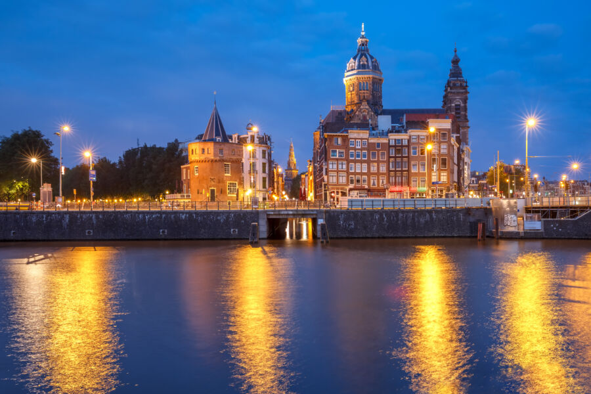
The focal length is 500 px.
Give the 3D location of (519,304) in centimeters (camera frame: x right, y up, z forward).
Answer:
(1096, -525, 2422)

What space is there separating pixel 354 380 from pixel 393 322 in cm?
684

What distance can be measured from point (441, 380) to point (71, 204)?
188ft

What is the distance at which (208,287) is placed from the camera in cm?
2927

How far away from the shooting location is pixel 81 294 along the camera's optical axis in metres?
27.2

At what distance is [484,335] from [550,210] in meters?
49.8

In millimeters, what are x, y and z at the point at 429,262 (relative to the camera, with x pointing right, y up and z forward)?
(10477, -5123, 38844)

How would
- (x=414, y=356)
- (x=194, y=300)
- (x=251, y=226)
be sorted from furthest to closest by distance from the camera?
(x=251, y=226)
(x=194, y=300)
(x=414, y=356)

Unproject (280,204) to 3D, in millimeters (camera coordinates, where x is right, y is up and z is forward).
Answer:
(-1852, -906, 59469)

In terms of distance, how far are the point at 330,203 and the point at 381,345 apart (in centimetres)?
4814

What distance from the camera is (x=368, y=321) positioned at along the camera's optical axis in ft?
69.0

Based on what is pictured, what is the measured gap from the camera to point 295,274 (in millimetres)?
34156

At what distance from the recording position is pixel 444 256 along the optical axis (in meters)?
42.3

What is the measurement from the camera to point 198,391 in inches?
543

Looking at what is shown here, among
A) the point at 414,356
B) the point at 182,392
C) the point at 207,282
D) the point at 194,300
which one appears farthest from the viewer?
the point at 207,282

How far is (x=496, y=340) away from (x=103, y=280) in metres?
24.1

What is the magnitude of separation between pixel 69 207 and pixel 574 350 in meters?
56.8

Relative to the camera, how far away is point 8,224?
5712cm

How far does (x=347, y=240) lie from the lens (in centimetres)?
5697

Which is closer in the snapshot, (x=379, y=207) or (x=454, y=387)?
(x=454, y=387)

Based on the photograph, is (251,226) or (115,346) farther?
(251,226)

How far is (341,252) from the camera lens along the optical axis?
45.9m

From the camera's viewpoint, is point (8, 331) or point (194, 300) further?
point (194, 300)
